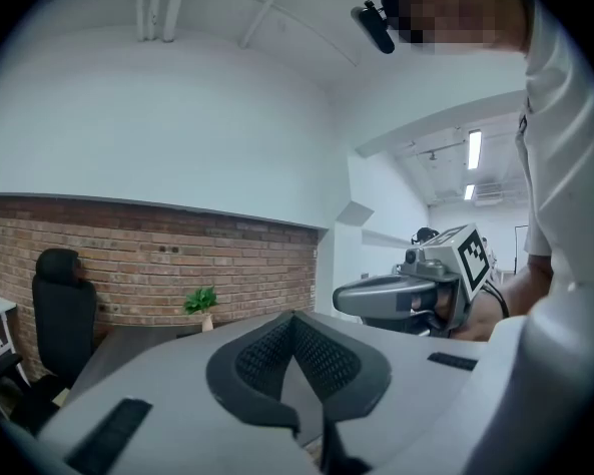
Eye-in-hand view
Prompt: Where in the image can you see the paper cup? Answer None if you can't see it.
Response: None

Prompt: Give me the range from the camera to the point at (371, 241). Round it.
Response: roughly 1.89 m

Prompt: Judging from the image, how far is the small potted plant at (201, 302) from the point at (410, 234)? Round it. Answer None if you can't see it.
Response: roughly 3.58 m

